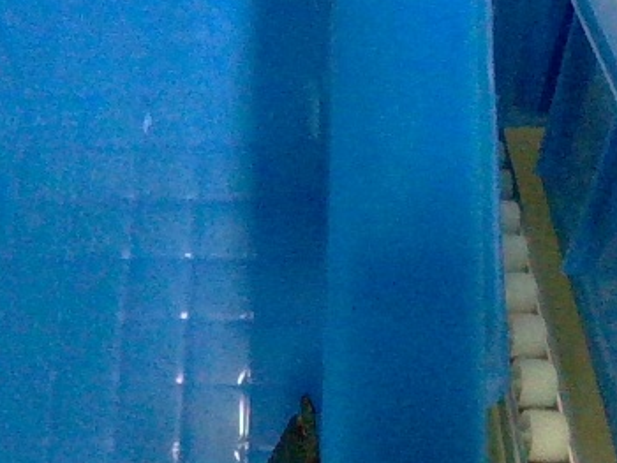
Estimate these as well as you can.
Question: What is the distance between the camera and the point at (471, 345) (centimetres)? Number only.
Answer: 6.7

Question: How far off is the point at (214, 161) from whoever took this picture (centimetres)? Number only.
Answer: 25.1

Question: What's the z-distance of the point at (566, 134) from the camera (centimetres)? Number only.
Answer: 46.4

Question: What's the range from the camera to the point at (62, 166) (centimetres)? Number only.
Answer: 24.6

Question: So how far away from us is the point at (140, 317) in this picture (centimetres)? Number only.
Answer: 22.5

